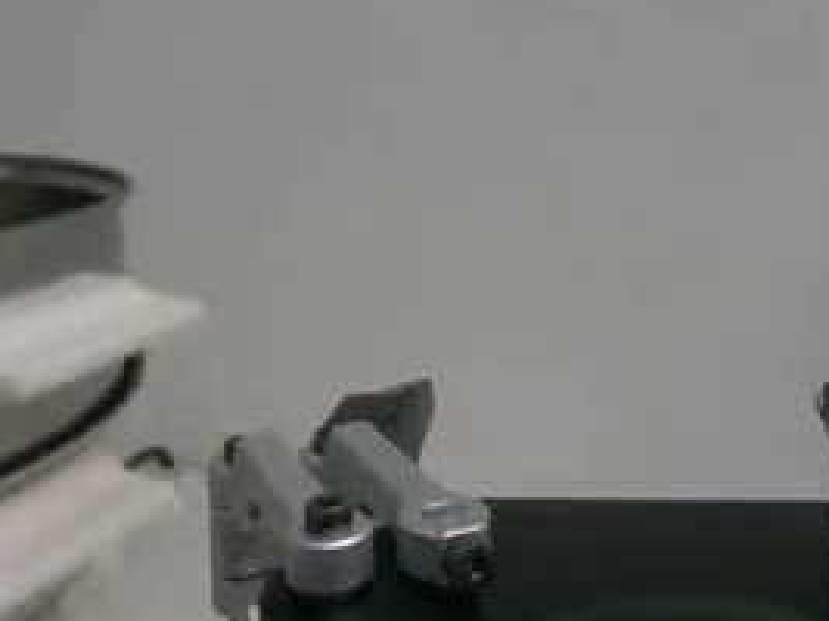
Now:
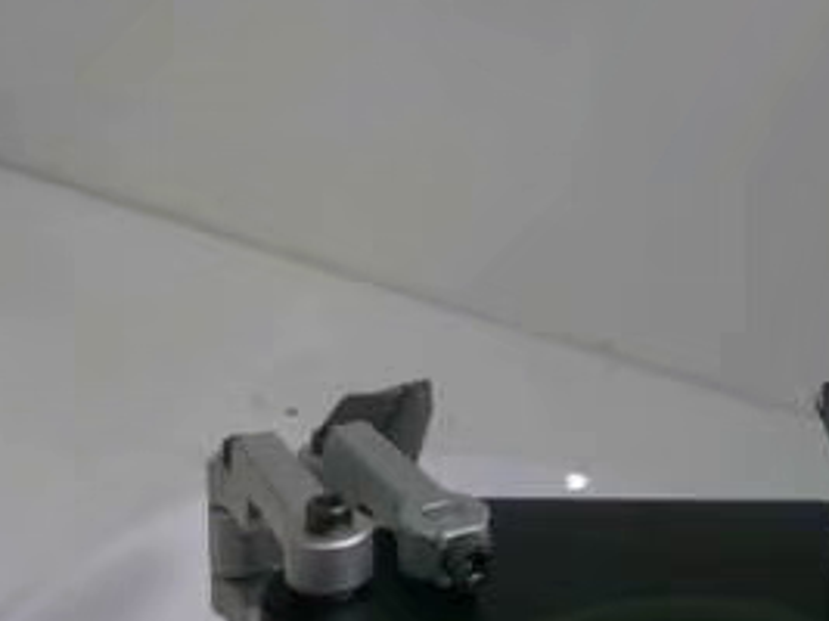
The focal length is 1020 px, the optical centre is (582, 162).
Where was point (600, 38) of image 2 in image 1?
[745, 248]
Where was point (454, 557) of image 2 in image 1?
on the gripper
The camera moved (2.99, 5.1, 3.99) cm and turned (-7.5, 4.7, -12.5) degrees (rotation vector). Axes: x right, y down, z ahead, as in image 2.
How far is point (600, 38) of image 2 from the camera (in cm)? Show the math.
Same point in image 1: (745, 248)
Lens distortion: small
With the camera's turn undone = (745, 248) rotated by (7.5, -4.7, 12.5) degrees = (652, 139)
Shift in y = 139 - 38 = 101 px
Pixels from centre = 139 - 162 = -23 px
Depth = (focal length * move down - pixels from centre * move ahead) / shift = (1020 * 5.1 - (-23) * 3.99) / 101 = (5202 - (-91.77)) / 101 = 5293.77 / 101 = 52.4 cm
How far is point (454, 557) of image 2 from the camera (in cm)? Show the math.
Same point in image 1: it moves with the camera, so can't triangulate
Depth ≈ 14.2 cm
